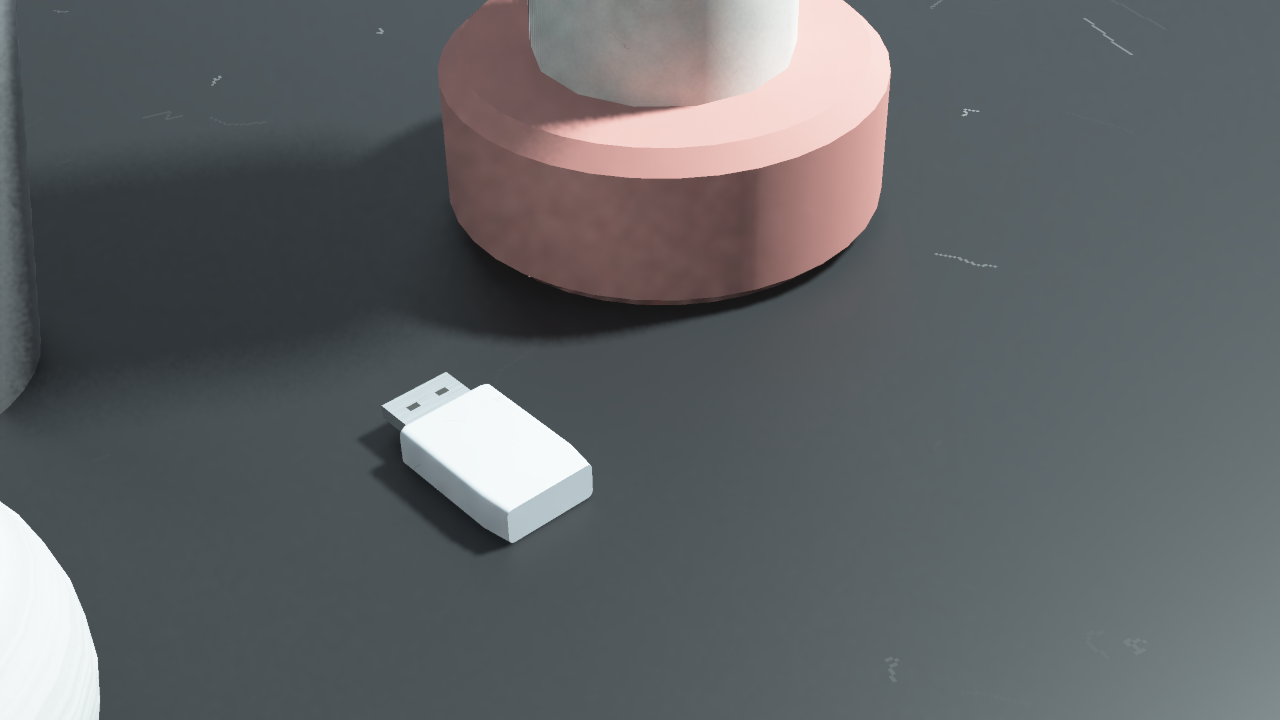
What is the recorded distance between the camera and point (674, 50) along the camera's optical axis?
32.3 cm

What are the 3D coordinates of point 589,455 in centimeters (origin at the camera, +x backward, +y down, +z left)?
(-30.4, 1.7, 0.9)

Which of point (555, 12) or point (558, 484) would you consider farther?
point (555, 12)

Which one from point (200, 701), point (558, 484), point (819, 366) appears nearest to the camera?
point (200, 701)

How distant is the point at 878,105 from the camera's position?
0.338 metres

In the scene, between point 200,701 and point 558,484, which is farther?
point 558,484

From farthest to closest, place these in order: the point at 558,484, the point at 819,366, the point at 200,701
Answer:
the point at 819,366, the point at 558,484, the point at 200,701

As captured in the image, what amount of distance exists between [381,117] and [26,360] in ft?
0.360

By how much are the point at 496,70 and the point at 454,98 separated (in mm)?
10

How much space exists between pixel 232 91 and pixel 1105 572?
233 mm

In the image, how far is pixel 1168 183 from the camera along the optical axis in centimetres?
37.1

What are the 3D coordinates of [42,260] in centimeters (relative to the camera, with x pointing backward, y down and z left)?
(-35.4, -2.0, 12.0)

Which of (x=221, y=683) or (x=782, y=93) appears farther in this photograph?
(x=782, y=93)

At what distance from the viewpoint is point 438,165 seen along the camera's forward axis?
38.1 cm

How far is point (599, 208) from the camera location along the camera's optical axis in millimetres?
323

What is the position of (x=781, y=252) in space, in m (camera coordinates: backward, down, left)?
(-0.334, -0.020, -0.027)

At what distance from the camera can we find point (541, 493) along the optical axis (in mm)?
286

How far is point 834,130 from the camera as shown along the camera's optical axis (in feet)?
1.074

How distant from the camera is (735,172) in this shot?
31.8cm

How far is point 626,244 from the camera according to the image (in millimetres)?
326

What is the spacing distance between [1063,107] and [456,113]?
0.474 feet

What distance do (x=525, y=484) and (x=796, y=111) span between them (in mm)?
92

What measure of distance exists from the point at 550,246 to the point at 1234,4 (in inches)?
8.10
